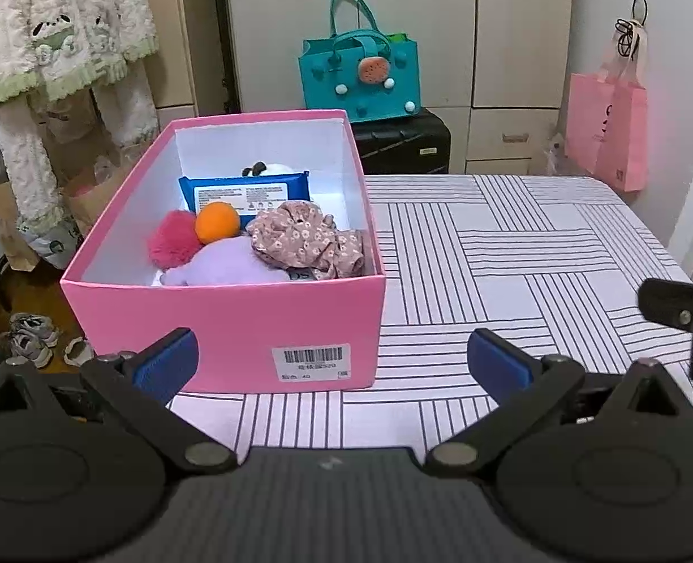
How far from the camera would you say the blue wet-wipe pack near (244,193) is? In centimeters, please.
39 centimeters.
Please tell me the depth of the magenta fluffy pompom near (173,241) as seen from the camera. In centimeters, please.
37 centimeters.
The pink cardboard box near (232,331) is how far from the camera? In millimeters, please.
251 millimeters.
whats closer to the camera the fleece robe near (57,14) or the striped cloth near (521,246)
The striped cloth.
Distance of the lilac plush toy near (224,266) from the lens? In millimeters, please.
328 millimeters.
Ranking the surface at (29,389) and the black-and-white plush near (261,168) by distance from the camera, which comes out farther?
The black-and-white plush near (261,168).
